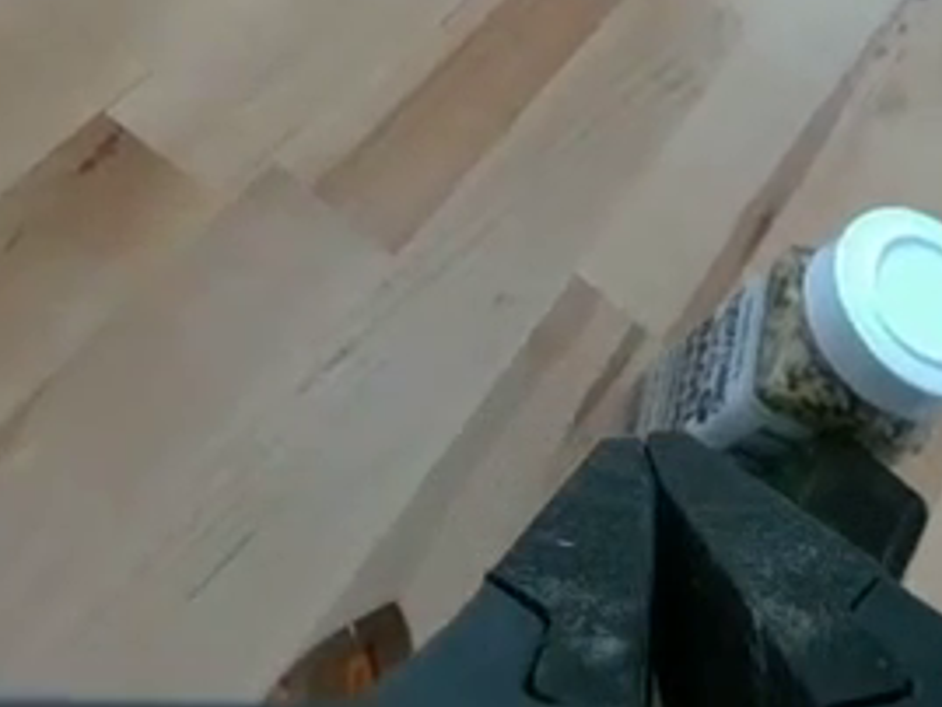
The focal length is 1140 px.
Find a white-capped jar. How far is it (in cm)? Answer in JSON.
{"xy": [856, 337], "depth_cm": 23.0}
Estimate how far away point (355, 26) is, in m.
0.355
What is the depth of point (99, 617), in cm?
25.4
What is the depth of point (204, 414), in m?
0.283
